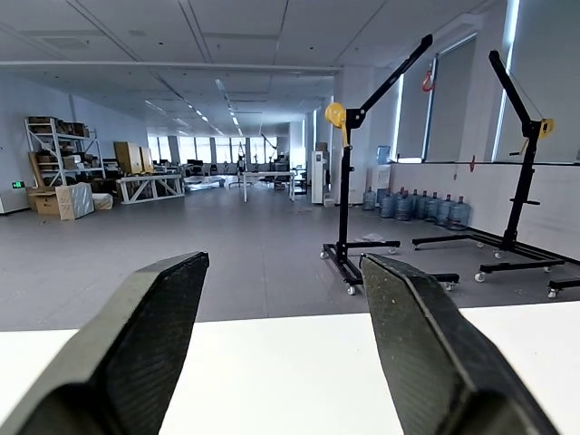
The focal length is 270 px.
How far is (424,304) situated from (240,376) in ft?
1.154

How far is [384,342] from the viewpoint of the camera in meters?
0.081

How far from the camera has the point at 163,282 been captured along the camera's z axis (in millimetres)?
70

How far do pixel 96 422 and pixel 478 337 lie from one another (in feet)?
0.269

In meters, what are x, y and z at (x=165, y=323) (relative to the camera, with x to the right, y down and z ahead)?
(-0.032, 0.022, 0.071)

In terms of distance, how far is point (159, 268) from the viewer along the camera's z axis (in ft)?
0.246

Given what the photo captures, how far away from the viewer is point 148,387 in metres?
0.065

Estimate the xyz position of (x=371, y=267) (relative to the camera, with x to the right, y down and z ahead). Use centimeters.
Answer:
(2.7, 1.0, 9.3)

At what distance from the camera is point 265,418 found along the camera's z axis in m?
0.302

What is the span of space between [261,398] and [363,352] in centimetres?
15.9

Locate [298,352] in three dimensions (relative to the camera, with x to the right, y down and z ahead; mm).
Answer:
(12, 168, 399)

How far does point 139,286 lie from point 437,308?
7.0 centimetres

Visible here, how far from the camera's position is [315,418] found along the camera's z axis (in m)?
0.301

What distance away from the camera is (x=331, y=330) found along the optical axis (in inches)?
17.65

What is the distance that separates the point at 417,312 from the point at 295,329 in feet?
1.347

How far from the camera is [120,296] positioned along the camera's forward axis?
0.212 ft

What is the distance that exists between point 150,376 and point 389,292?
0.065 m

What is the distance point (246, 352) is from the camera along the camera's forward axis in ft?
1.319
